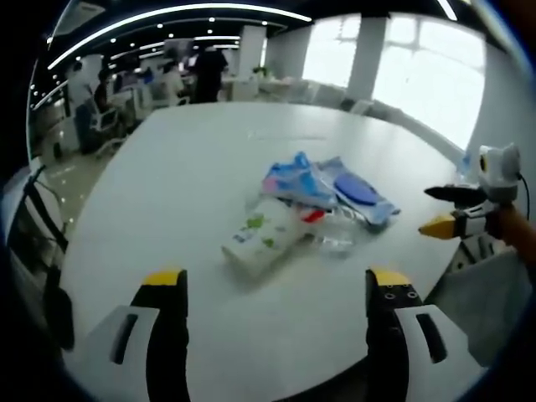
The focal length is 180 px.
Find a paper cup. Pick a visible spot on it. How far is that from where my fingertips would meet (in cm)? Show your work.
Where the fingertips would meet: pixel (271, 264), depth ≈ 12.4 cm
Paper cup: pixel (272, 228), depth ≈ 19.2 cm
Forward = object depth - fingertip depth = 19.2 - 12.4 = 6.8 cm
Right of the fingertips ≈ 0.0 cm
Down from the fingertips ≈ -1.6 cm
Straight-line distance = √(forward² + right² + down²) = √(6.8² + 0.0² + (-1.6)²) = 7.0 cm
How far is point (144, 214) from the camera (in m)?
0.24
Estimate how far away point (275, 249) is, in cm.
18.9
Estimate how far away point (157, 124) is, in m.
0.58
